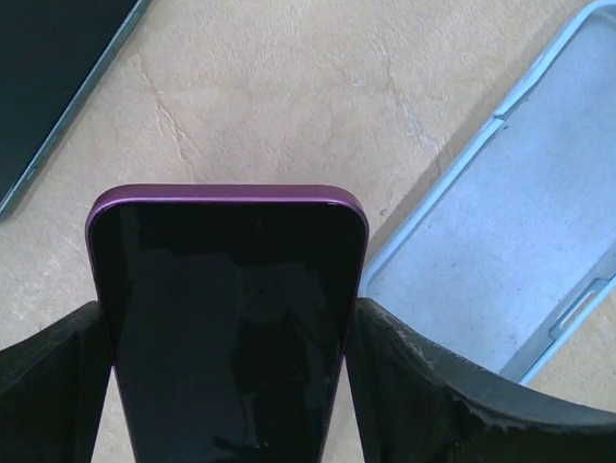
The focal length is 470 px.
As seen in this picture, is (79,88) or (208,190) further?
(79,88)

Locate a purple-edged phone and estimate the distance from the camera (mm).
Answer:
[230, 313], 129 mm

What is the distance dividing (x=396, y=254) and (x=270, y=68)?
0.296 feet

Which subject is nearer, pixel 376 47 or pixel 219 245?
pixel 219 245

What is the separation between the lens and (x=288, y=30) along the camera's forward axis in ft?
0.613

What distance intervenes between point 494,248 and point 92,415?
158 mm

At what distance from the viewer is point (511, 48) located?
19.2 cm

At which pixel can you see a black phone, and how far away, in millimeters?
(7,73), 174 millimeters

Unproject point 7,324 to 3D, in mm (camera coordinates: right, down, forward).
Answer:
(-130, 40, 189)

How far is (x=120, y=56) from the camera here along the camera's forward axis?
0.603 ft

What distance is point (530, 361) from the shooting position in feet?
0.652

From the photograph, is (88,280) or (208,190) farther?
(88,280)

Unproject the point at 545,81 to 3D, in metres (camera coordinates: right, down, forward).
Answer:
(0.092, -0.058, 0.192)

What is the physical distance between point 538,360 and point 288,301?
123 mm

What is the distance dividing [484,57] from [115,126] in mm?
151

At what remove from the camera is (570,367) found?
20.3cm

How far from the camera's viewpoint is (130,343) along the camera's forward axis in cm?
13.0

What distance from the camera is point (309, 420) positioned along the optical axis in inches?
6.17

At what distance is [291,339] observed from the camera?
0.445 ft
